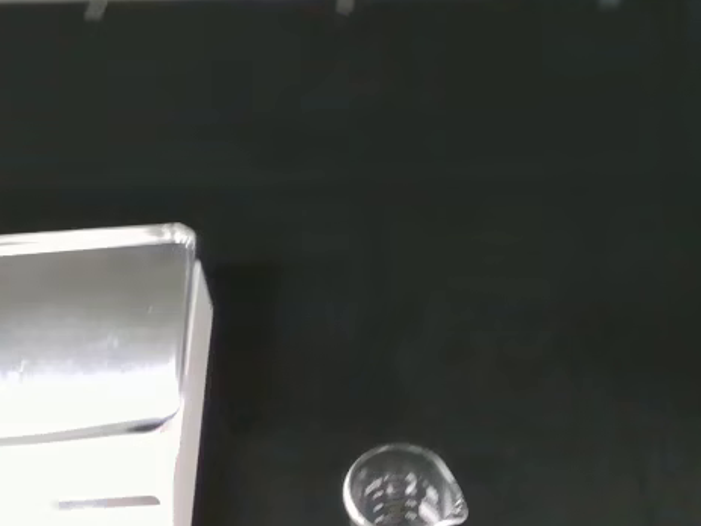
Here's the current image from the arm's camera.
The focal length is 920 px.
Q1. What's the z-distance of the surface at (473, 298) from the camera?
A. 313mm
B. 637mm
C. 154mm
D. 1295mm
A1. B

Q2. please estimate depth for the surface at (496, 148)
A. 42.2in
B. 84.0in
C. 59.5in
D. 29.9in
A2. D

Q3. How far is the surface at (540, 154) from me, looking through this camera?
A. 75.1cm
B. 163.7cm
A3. A

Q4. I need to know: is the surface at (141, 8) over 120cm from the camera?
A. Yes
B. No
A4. B

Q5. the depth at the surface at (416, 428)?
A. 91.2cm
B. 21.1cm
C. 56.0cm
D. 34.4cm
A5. C

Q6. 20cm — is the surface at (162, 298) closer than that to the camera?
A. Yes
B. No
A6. B

